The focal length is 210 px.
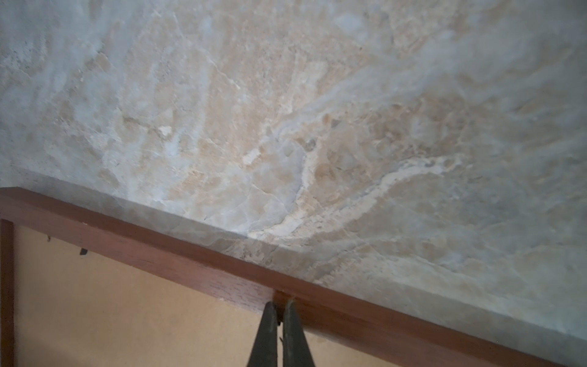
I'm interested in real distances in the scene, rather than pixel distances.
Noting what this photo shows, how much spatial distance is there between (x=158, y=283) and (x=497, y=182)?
0.588 feet

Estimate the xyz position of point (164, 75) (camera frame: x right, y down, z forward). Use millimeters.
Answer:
(-66, -63, 113)

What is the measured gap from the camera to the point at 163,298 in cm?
12.6

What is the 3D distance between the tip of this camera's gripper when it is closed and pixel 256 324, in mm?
31

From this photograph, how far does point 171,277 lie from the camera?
0.358ft

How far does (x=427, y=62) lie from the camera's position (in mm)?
87

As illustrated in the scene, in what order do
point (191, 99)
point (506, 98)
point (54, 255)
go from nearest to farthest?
point (506, 98) < point (191, 99) < point (54, 255)

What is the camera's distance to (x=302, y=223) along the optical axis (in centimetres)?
10.5

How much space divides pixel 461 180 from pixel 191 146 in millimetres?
132

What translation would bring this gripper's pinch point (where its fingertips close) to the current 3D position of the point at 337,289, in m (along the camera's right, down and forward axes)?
(0.028, -0.007, 0.010)

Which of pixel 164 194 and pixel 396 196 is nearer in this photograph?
pixel 396 196

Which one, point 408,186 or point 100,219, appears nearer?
point 408,186

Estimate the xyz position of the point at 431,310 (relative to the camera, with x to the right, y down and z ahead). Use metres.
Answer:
(0.070, 0.050, 0.096)

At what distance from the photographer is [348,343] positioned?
0.307ft

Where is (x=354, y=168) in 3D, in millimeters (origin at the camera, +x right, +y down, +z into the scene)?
(33, -13, 97)

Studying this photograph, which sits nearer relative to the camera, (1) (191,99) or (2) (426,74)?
(2) (426,74)

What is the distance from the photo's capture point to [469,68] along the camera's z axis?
0.084 m

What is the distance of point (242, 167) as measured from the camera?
0.109 metres

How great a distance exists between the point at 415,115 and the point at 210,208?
110 millimetres

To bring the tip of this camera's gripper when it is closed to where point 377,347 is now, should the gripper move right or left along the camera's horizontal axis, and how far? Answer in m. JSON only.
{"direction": "right", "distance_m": 0.043}

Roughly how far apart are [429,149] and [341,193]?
0.041m

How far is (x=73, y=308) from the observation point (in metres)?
0.141

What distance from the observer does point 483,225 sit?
89 mm

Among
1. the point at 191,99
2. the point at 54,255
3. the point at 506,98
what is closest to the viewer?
the point at 506,98

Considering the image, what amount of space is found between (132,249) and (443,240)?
0.156 metres

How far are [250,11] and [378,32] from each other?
61 millimetres

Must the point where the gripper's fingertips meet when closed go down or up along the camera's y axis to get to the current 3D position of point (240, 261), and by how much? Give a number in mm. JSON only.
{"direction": "up", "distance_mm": 18}
